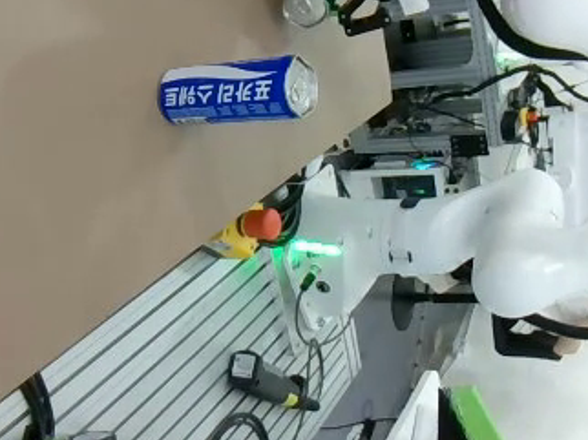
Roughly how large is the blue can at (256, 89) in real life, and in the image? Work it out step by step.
Real size ≈ 13.9 cm
Endpoints: (159, 98), (317, 84)
Apparent size = √((317 − 159)² + (98 − 84)²) = 159 px
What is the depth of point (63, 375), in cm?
65.4
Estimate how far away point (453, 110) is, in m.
2.71
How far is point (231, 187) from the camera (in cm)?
67.3
